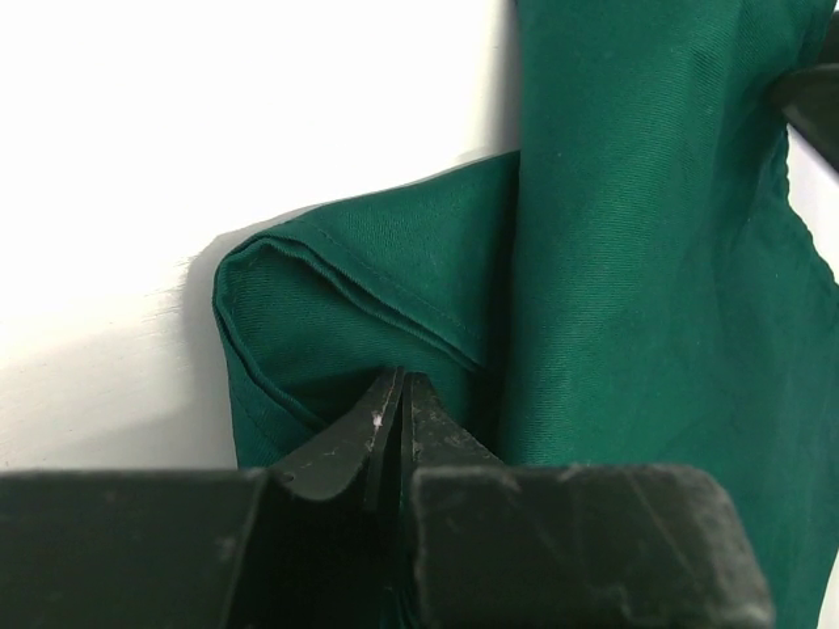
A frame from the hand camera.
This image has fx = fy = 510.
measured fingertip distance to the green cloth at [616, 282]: 0.08 meters
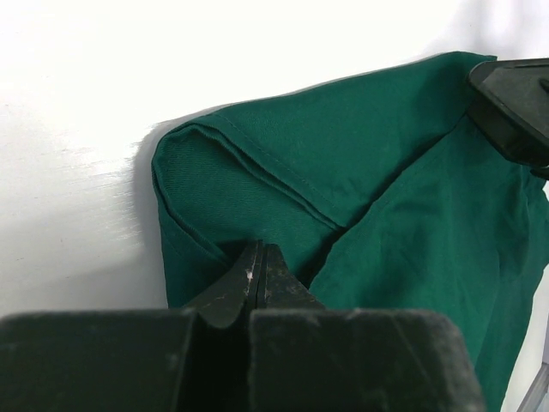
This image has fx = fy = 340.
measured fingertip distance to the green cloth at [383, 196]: 0.09 meters
